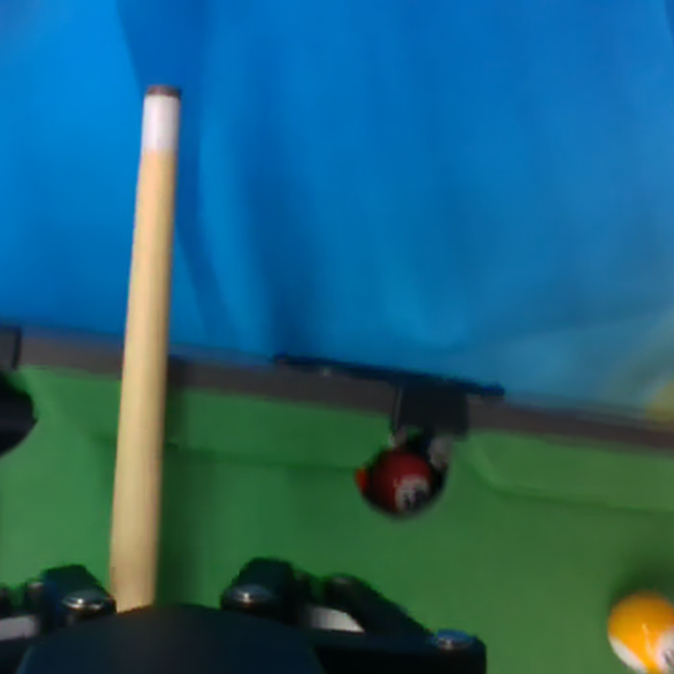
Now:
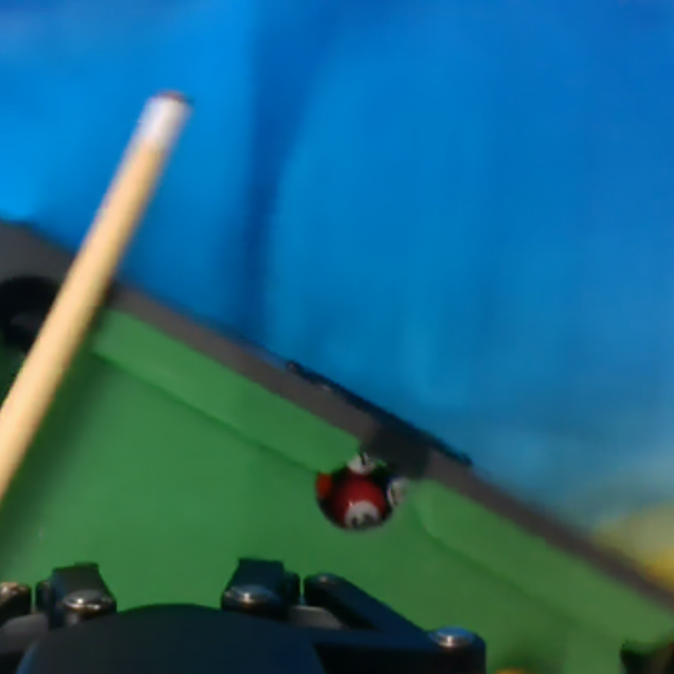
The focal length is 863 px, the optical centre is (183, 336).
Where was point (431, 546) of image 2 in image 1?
[500, 497]
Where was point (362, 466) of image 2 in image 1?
[395, 441]
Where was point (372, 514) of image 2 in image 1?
[422, 487]
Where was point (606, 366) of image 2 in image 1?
[595, 239]
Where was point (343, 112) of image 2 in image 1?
[232, 72]
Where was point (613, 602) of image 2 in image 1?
out of view
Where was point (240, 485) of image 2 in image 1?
[276, 510]
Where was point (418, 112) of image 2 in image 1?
[310, 45]
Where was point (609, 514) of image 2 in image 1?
[654, 388]
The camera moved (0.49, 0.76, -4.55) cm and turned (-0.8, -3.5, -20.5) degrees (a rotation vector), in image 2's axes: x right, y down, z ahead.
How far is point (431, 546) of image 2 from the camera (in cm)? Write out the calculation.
In image 1: (500, 497)
Lens distortion: small
Corrected for the turn = (500, 497) rotated by (0.8, 3.5, 20.5) degrees = (482, 600)
Shift in y = 600 - 546 = 54 px
Pixels from centre = 600 - 336 = 264 px
Depth = (focal length * move down - pixels from centre * move ahead) / shift = (863 * 0.76 - 264 * (-4.55)) / 54 = (655.88 - (-1201.2)) / 54 = 1857.08 / 54 = 34.4 cm
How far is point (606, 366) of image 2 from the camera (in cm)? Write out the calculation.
In image 1: (595, 239)
Lens distortion: small
Corrected for the turn = (595, 239) rotated by (0.8, 3.5, 20.5) degrees = (671, 389)
Shift in x = 671 - 606 = 65 px
Pixels from centre = 671 - 183 = 488 px
Depth = (focal length * move right - pixels from centre * move ahead) / shift = (863 * 0.49 - 488 * (-4.55)) / 65 = (422.87 - (-2220.4)) / 65 = 2643.27 / 65 = 40.7 cm
